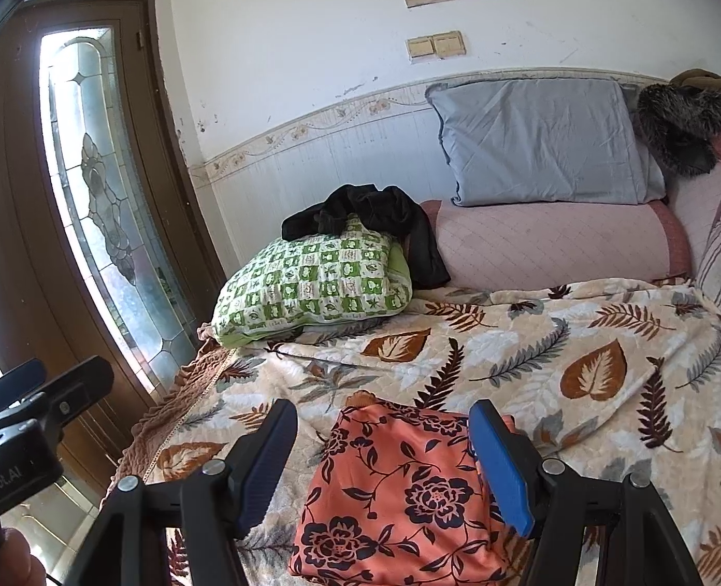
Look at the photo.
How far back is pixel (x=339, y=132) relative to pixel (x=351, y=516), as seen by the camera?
About 68.6 centimeters.
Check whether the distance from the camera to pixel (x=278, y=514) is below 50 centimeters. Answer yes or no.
Yes.
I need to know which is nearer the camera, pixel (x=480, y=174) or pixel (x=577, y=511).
Pixel (x=577, y=511).
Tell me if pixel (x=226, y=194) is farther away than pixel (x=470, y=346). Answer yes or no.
Yes.
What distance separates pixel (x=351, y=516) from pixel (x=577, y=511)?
About 31.8 centimeters.
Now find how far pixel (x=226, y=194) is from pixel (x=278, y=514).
About 125.1 centimeters.
